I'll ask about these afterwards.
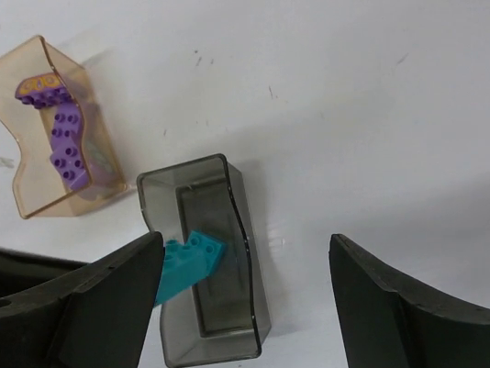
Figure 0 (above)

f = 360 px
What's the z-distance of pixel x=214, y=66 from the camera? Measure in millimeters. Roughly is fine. 372
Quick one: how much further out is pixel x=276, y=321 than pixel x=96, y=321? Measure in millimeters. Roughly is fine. 233
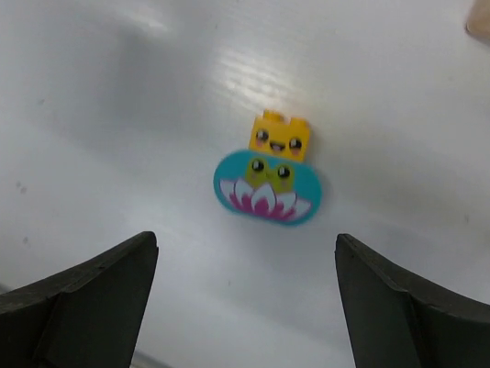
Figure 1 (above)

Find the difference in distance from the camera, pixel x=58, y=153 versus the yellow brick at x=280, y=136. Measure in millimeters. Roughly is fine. 57
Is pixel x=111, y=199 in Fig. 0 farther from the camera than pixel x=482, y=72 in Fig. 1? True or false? True
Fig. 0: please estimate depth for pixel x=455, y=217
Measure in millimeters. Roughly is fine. 298
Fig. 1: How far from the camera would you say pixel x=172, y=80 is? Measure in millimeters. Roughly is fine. 235
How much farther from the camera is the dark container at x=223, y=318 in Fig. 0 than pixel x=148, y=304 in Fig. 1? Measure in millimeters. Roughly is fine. 72
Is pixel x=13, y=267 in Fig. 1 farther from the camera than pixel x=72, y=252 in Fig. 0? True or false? False
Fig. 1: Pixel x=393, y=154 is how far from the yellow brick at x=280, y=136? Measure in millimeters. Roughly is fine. 76
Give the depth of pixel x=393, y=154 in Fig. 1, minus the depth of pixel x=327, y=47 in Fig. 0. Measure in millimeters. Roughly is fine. -124
